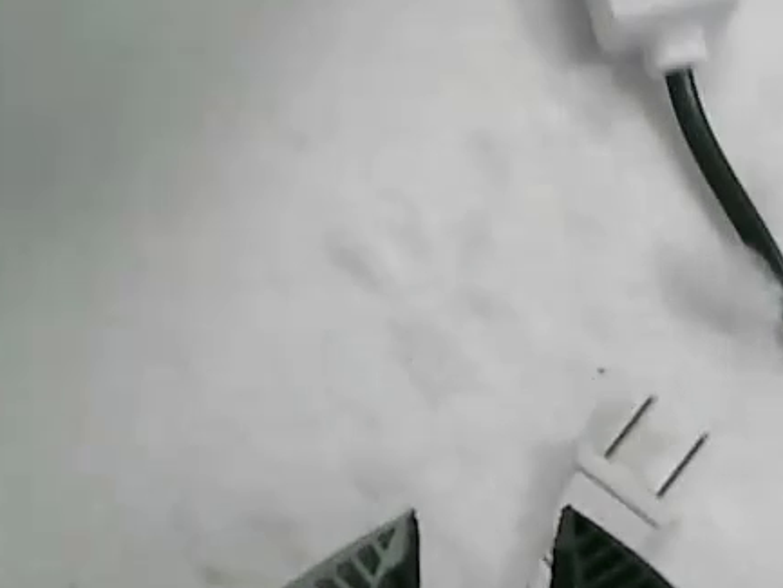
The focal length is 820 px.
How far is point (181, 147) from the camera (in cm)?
16.5
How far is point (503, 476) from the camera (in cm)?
16.3
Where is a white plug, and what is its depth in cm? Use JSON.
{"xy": [657, 6], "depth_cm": 14.6}
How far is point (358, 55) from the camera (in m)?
0.158
